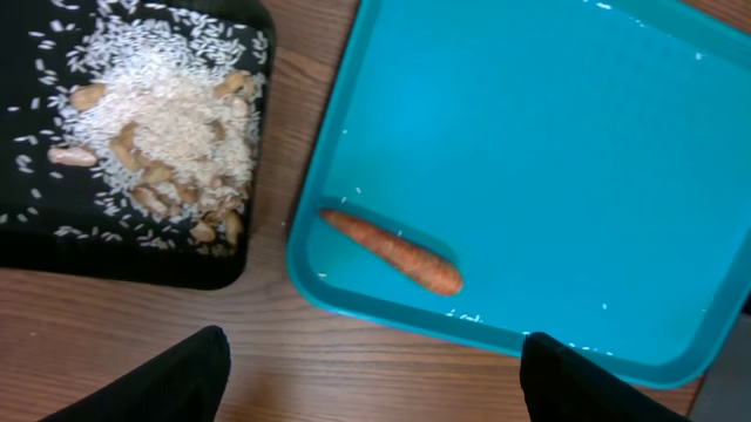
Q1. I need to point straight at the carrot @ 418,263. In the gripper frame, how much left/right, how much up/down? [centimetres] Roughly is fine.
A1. right by 3 cm, down by 9 cm

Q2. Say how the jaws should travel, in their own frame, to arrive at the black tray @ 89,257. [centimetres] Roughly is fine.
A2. left by 20 cm, down by 7 cm, forward by 15 cm

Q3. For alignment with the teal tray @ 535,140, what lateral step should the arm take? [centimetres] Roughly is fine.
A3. right by 13 cm

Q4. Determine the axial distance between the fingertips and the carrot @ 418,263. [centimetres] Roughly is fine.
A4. 17 cm

